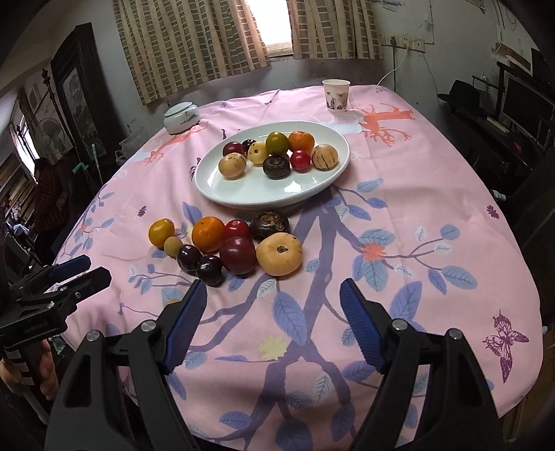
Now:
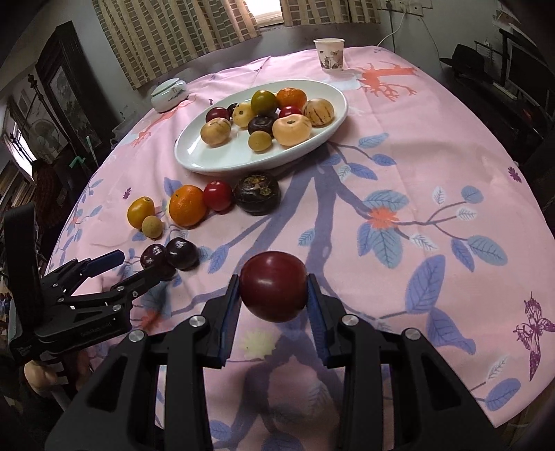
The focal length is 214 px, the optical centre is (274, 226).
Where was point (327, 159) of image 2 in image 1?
[330, 200]
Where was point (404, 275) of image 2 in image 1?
[388, 297]
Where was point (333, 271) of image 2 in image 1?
[332, 293]
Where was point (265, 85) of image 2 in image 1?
[277, 124]
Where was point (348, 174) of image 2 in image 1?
[347, 215]
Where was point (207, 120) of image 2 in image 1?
[224, 153]
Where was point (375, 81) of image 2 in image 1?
[375, 125]
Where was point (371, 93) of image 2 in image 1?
[370, 138]
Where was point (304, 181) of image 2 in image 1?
[310, 219]
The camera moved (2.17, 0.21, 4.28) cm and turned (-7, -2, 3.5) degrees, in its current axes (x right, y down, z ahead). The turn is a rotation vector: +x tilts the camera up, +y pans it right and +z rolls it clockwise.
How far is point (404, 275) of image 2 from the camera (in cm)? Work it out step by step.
In image 1: (388, 297)
Lens distortion: too large to triangulate
Depth by eye ≈ 13.1 cm
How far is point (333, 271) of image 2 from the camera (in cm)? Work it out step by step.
In image 1: (332, 293)
Lens distortion: small
Corrected for the turn = (332, 293) rotated by (7, 2, -3.5) degrees = (341, 262)
Disparity in y = 262 - 271 = -9 px, too small to triangulate
Depth by eye ≈ 15.4 cm
